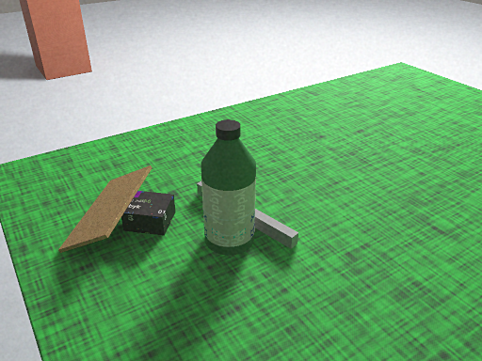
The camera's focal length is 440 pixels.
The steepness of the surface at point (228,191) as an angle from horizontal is 90 degrees.
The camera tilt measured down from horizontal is 33 degrees.
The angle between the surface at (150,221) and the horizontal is 90 degrees.
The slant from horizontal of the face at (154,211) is 1 degree.
